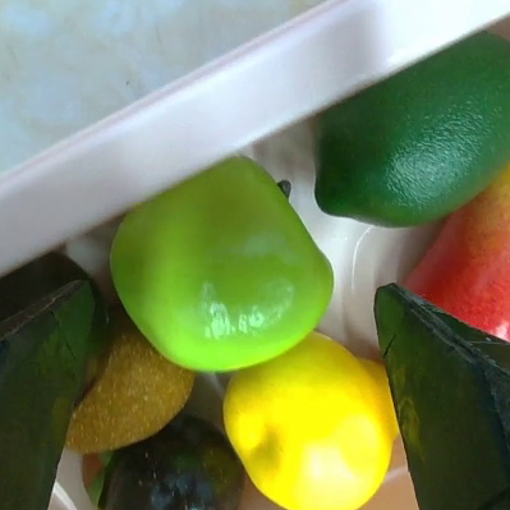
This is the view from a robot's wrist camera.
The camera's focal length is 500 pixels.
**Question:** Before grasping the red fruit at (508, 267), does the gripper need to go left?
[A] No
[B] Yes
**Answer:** A

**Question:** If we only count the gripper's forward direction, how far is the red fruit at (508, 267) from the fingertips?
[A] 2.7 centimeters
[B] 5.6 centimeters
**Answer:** A

